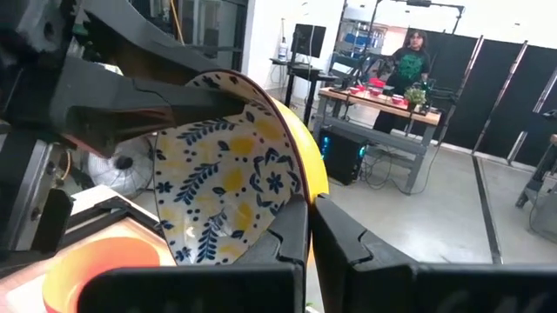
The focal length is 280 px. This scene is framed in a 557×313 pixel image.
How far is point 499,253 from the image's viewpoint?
2177 millimetres

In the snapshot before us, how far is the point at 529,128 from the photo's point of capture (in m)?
3.449

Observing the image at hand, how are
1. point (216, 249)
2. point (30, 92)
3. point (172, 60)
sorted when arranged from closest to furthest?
point (30, 92), point (172, 60), point (216, 249)

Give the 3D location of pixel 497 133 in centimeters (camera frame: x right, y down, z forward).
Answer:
(274.7, -29.7, 362.7)

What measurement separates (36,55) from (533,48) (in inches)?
177.58

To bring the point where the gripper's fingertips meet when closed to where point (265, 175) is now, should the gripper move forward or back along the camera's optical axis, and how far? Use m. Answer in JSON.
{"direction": "forward", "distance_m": 0.060}

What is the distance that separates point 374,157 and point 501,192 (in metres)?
1.472

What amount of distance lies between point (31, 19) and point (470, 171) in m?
4.403

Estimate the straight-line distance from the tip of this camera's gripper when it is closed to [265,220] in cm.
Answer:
6.5

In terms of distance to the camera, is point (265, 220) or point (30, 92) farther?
point (265, 220)

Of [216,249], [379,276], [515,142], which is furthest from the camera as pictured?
[515,142]

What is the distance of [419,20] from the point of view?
345.3cm

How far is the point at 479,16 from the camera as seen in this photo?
130.50 inches

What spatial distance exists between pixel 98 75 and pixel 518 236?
3.219 m

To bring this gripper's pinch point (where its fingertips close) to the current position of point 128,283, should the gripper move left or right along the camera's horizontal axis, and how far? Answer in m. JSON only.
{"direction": "left", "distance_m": 0.030}

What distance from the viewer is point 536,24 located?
3160 millimetres

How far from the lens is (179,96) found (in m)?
0.140

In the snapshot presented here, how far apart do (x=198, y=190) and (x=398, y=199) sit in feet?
9.189

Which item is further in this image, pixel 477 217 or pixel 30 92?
pixel 477 217

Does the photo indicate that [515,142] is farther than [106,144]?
Yes

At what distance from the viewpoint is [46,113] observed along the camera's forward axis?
114 mm

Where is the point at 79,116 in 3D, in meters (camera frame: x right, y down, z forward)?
(-0.093, -0.018, 0.126)

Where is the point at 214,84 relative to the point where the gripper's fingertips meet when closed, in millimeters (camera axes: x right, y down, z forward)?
(-48, -56, 39)

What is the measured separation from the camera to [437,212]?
2.601 meters

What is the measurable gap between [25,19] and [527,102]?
4524mm

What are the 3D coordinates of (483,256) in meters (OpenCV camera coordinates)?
(1.497, 0.755, 2.116)

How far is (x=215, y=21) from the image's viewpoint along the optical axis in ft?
11.050
